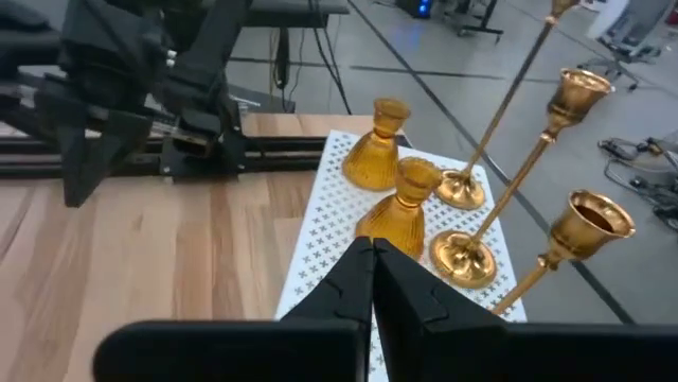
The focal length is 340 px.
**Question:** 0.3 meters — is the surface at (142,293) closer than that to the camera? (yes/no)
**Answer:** No

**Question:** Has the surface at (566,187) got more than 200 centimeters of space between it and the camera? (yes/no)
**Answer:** Yes

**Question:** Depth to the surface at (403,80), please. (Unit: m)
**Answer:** 3.120 meters

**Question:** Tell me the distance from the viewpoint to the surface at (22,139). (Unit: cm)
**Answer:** 50.5 centimeters

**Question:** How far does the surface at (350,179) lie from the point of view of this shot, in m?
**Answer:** 0.395 meters

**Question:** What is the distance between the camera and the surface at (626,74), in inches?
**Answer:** 167.1 inches

